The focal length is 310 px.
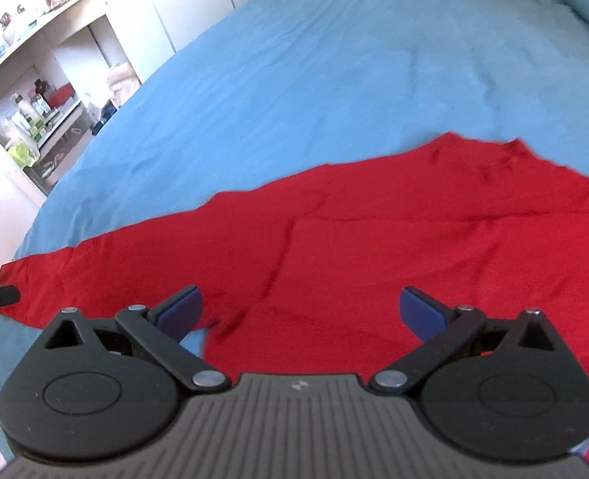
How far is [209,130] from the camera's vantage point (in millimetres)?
402

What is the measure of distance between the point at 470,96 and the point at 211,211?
367mm

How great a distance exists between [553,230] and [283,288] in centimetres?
25.1

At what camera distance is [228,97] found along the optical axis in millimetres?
446

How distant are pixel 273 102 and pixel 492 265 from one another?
0.35 metres

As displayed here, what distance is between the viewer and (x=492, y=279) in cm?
20.5

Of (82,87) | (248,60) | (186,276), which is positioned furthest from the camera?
(82,87)

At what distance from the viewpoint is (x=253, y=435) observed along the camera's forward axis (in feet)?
0.15

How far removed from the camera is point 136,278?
28.3 centimetres

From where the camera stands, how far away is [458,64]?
0.39 meters

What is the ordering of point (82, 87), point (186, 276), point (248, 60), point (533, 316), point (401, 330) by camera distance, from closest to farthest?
point (533, 316) → point (401, 330) → point (186, 276) → point (248, 60) → point (82, 87)

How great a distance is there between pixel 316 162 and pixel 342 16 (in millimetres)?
527

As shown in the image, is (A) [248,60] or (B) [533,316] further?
(A) [248,60]

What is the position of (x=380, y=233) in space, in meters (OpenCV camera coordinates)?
(0.072, -0.004, 0.254)

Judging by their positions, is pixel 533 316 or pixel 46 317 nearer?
pixel 533 316

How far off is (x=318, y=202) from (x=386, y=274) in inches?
3.82

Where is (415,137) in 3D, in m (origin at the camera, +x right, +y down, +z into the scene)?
(0.136, -0.113, 0.314)

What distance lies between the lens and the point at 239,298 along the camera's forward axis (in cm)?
24.9

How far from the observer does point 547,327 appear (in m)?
0.07

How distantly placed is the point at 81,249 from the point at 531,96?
658 millimetres

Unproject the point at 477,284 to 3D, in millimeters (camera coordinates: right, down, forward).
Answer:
(141, 37, 207)

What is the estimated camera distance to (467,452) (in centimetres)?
3.7

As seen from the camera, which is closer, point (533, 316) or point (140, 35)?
point (533, 316)
